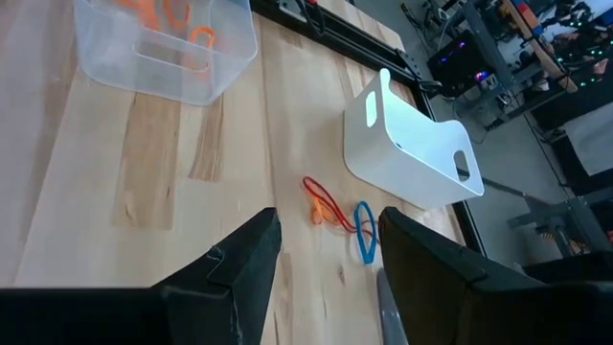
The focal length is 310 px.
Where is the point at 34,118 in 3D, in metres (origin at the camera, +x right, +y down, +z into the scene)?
(-0.199, -0.038, 0.227)

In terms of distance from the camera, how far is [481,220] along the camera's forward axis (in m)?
2.393

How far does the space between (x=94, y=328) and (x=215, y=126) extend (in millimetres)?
301

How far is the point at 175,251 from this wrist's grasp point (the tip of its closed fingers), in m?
0.181

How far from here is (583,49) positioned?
3028 millimetres

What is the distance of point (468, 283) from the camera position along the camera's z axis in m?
0.060

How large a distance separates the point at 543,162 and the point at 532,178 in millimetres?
808

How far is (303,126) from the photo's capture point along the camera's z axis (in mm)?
398

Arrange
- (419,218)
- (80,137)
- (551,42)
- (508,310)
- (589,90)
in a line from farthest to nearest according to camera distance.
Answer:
(589,90), (551,42), (419,218), (80,137), (508,310)

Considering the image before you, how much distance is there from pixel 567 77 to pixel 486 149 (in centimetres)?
90.4

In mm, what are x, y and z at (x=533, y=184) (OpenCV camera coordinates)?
(2551, 162, 3452)

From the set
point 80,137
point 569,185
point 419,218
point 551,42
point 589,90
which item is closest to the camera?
point 80,137

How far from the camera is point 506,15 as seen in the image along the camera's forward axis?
3143 millimetres

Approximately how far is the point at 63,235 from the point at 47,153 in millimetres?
62

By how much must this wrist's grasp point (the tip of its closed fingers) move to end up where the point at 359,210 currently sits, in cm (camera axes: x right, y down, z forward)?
(5.7, 3.2, 27.9)

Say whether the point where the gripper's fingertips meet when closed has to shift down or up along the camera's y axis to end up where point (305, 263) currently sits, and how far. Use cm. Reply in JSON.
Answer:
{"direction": "down", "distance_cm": 7.3}

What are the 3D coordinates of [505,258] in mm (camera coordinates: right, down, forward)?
(1508, 667, 2335)

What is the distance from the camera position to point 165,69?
26.5 centimetres

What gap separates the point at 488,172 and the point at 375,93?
297.2cm

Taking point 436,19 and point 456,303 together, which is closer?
point 456,303

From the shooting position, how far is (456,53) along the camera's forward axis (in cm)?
309.1

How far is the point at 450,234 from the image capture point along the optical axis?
19.20 inches

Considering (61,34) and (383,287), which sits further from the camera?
(383,287)

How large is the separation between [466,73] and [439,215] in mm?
2990

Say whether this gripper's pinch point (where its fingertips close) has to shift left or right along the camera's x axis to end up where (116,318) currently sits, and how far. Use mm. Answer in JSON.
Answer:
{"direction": "left", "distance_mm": 31}

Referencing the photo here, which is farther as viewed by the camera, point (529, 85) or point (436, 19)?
point (436, 19)

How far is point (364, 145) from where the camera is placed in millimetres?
384
